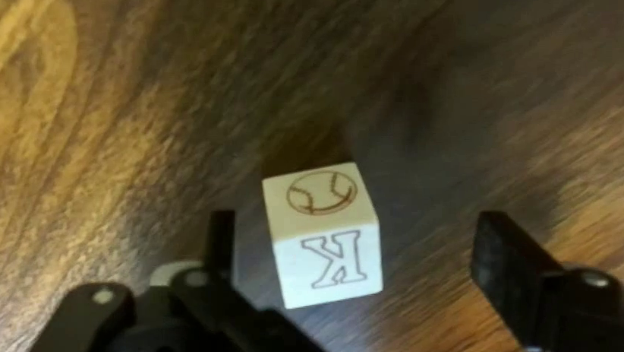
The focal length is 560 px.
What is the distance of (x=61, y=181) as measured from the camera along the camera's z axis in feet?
0.545

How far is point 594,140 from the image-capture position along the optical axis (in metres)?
0.190

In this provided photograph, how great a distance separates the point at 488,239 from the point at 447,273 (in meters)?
0.059

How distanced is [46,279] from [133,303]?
0.098 metres

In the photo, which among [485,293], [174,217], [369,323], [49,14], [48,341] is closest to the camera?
[48,341]

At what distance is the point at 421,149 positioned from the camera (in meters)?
0.181

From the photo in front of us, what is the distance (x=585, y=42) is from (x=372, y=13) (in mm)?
64

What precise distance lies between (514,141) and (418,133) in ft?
0.105

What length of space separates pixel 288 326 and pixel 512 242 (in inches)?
2.90

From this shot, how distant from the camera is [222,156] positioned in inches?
6.72

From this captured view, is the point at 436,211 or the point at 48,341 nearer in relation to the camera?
the point at 48,341

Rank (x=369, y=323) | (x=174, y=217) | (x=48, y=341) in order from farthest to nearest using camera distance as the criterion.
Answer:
(x=369, y=323) → (x=174, y=217) → (x=48, y=341)

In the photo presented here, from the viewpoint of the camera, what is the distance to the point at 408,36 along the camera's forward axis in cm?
15.9

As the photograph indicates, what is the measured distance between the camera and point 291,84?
0.161 metres

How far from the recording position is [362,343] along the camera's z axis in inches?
9.11

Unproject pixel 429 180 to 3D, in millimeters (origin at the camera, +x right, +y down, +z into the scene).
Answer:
(38, 2, 189)

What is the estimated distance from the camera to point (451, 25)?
0.159 meters

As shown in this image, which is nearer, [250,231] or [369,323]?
[250,231]

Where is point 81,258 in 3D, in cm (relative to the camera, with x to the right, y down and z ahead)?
(-7.9, 2.8, 18.4)

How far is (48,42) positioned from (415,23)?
99 mm

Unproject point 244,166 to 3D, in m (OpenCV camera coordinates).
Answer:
(-0.022, -0.003, 0.174)

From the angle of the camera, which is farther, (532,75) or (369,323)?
(369,323)

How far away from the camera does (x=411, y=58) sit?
0.534ft
